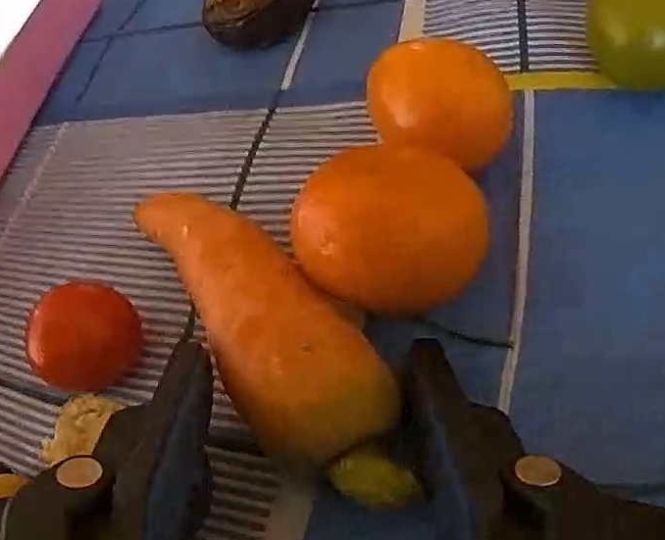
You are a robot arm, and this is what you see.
### Give the depth of the carrot at column 281, row 336 relative to the camera. I need it in inches.
4.3

### Camera distance of the spot at pixel column 648, row 513, in inches?
2.9

### Depth reading at the spot at pixel column 151, row 520, in inches?
2.9

### Say the depth of the green fruit at column 645, row 27. I need it in inches.
5.0

### Report the depth value at the spot at pixel column 0, row 62. I need it in inches.
7.9

### From where the camera is, is the spot at pixel column 275, row 16 the more distant one compared to the spot at pixel column 519, row 349?
Yes

### i need the depth for the spot at pixel column 320, row 486
I need it in inches.
4.7

### Depth to the spot at pixel column 68, row 512, please. I need it in inches.
2.8

